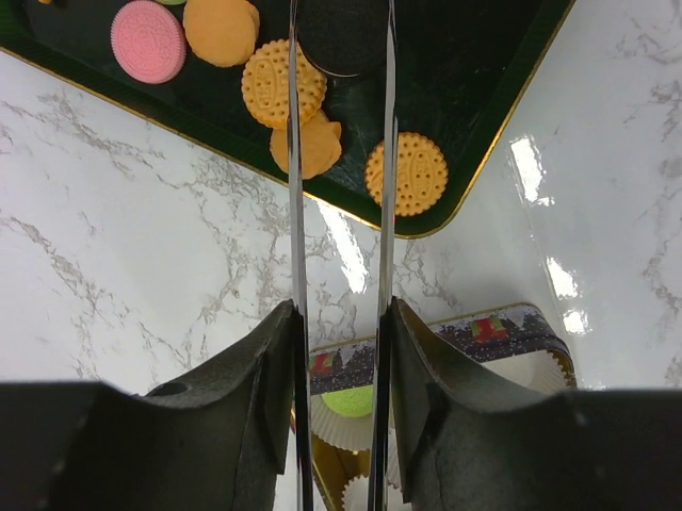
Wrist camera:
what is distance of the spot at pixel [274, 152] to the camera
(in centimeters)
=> 23.9
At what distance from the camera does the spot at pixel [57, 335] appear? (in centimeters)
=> 33.8
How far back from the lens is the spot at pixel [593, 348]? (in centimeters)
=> 27.3
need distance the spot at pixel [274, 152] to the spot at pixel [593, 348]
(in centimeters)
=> 23.9
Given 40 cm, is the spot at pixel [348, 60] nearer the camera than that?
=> yes
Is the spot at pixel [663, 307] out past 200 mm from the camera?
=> yes
